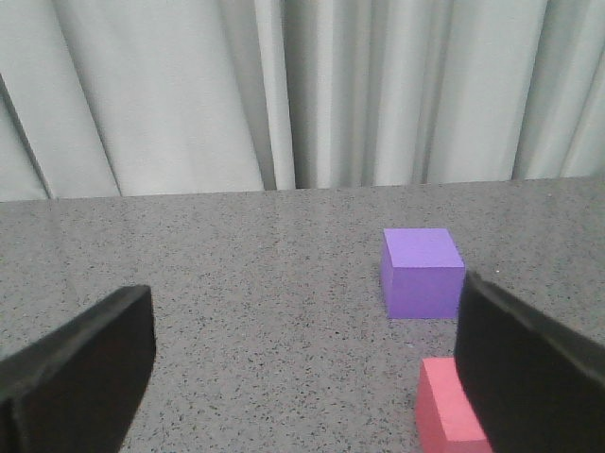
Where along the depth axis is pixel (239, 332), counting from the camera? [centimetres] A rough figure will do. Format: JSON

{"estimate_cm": 42}

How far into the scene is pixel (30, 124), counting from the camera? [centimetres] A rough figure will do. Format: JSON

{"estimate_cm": 57}

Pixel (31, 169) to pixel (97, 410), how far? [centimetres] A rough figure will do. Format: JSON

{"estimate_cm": 63}

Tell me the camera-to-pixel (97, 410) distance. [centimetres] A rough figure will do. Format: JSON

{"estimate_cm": 8}

